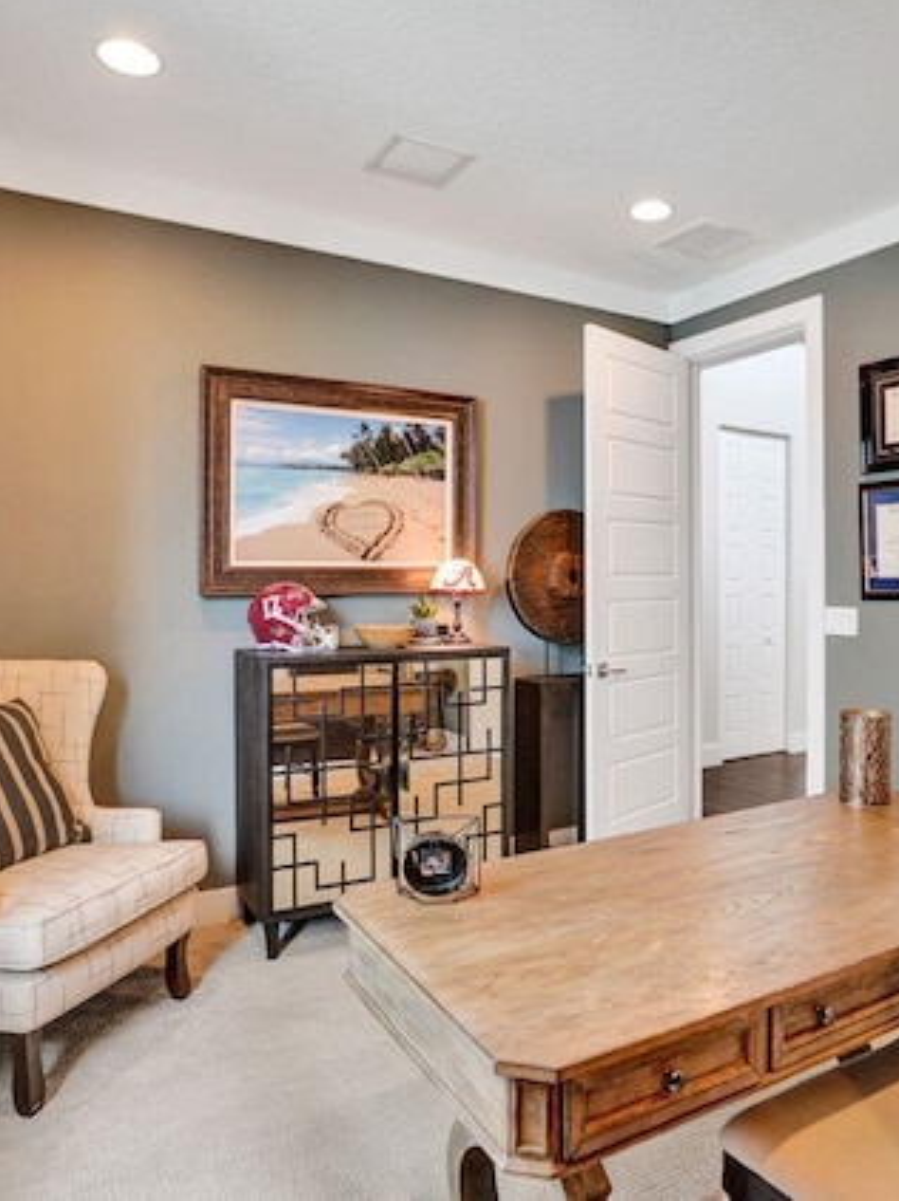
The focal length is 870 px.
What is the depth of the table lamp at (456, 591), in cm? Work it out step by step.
Edge pixels: (472, 560), (447, 638)
True span ~ 32.8 cm
Span in the image = sqrt((472 - 447)**2 + (638 - 560)**2) = 82 px
Depth = focal length * true span / span in the image = 870 * 32.8 / 82 = 348.0 cm
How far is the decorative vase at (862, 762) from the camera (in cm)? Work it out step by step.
Edge pixels: (866, 708), (864, 806)
True span ~ 22.4 cm
Span in the image = sqrt((866 - 864)**2 + (806 - 708)**2) = 98 px
Depth = focal length * true span / span in the image = 870 * 22.4 / 98 = 198.9 cm
